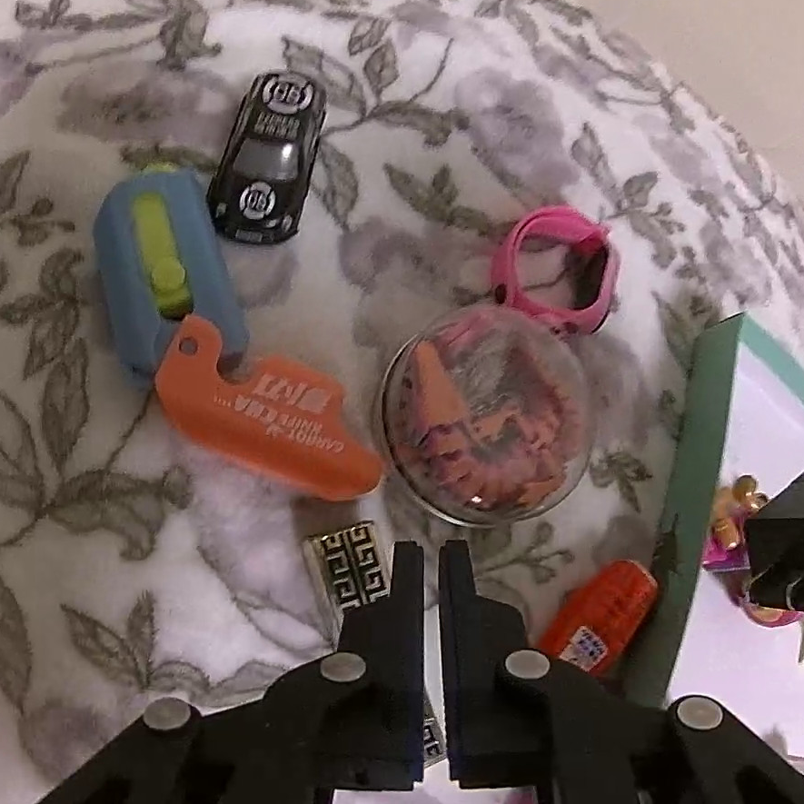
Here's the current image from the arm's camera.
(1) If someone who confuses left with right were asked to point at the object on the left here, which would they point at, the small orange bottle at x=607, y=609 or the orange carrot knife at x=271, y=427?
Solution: the small orange bottle
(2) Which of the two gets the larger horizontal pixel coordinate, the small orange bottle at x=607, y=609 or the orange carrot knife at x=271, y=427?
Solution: the small orange bottle
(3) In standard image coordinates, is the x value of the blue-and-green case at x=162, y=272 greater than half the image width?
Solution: no
